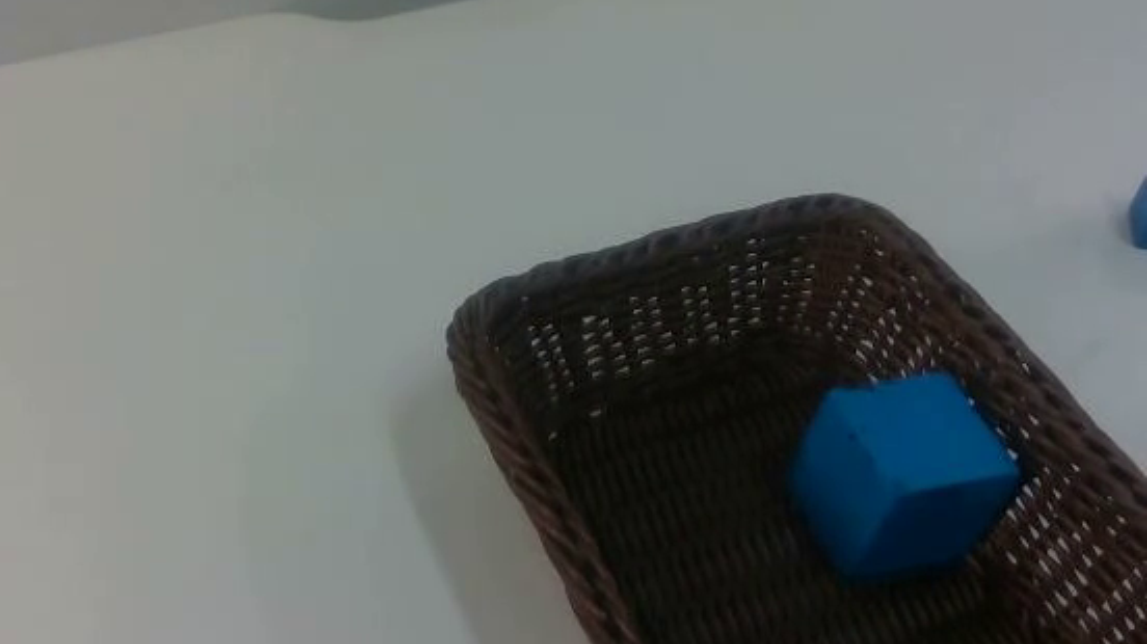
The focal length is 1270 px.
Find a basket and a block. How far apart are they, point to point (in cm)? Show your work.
Basket: at (535, 495), depth ≈ 42.4 cm
Block: at (902, 472), depth ≈ 43.1 cm
Gap across the image ≈ 12.4 cm
Depth gap = 43.1 − 42.4 = 0.7 cm
Total distance = √(gap across the image² + depth gap²) = √(12.4² + 0.7²) = 12.4 cm
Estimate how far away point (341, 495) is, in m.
0.505
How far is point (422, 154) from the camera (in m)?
0.655
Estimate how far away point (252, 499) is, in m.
0.504
